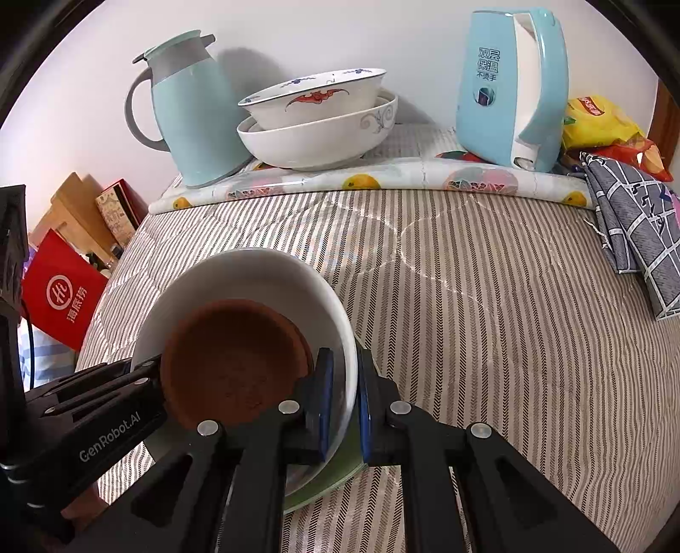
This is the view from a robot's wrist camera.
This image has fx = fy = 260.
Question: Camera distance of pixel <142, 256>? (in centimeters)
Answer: It's 27.7 cm away.

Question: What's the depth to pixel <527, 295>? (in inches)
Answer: Maybe 6.6 in.

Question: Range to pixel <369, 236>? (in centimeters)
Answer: Around 22.1 cm.

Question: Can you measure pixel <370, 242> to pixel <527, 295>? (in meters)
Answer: I get 0.138 m.

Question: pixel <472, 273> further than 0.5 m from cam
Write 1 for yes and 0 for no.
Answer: 0

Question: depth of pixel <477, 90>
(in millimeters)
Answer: The camera is 197 mm from pixel <477, 90>.

